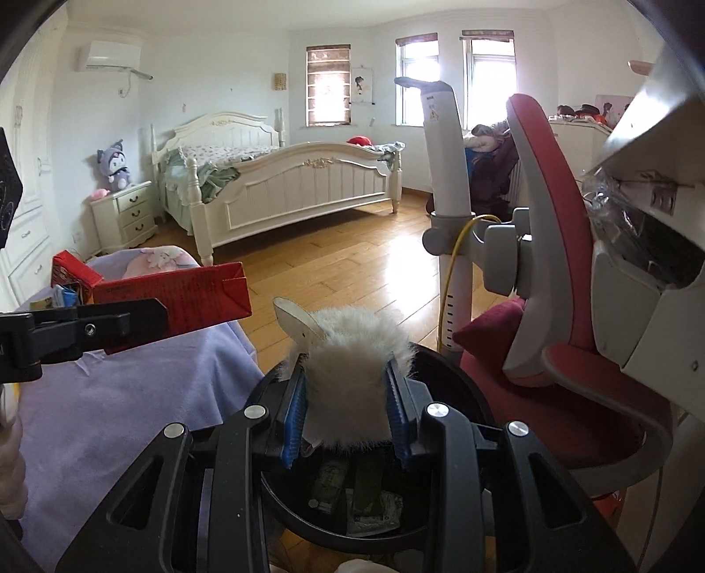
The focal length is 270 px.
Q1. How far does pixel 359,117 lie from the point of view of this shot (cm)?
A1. 323.2 cm

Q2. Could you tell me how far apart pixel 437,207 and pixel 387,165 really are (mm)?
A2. 2049 mm

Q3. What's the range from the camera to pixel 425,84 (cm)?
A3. 34.9 cm

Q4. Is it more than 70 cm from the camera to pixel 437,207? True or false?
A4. false

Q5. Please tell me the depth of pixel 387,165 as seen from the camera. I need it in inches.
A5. 87.8 in

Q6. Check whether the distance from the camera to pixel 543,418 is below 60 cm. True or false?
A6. true

